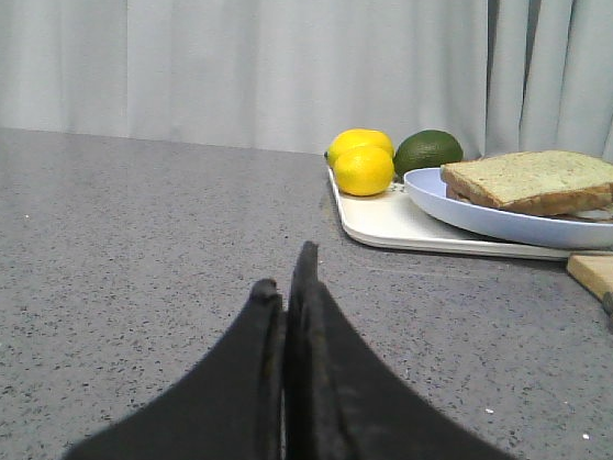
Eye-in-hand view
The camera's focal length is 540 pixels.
Quick one: depth of the spot at pixel 189,8? Round it.
approximately 71 cm
Looking at this photo, is the spot at pixel 593,149 or the spot at pixel 126,316 farther from where the picture was taken?
the spot at pixel 593,149
How far is it from the spot at pixel 522,108 over to the spot at pixel 435,279? Round it.
approximately 48 cm
Could you estimate how far the spot at pixel 491,82 is from the camera? Round it.
approximately 76 cm
Compared with the spot at pixel 435,279, is the spot at pixel 522,108 farther from the camera? Return a boolean.
true
Along the viewing direction, how far away is the spot at pixel 199,226? Round it.
approximately 47 cm
